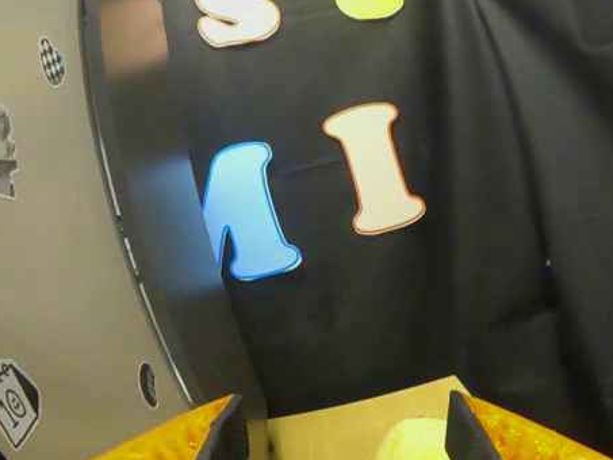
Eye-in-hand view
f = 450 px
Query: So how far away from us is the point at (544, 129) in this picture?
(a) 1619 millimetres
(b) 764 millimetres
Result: (b)
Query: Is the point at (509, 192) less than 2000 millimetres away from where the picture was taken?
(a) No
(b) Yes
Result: (b)
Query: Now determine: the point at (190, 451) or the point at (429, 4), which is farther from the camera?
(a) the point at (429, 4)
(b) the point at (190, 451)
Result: (a)
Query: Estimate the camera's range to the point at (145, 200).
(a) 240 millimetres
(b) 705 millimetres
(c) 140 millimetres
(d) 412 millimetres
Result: (d)
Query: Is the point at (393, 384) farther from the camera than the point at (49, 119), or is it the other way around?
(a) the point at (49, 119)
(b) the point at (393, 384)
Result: (b)
